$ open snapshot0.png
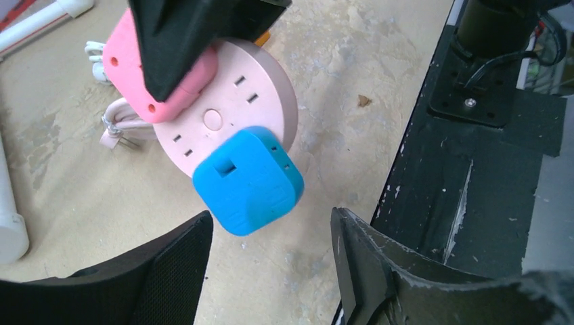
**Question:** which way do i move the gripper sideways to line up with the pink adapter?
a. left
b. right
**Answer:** a

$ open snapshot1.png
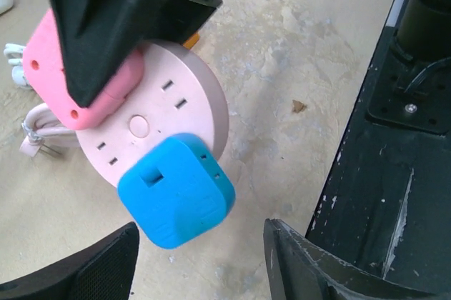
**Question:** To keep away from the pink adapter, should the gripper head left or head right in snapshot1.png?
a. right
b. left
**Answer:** a

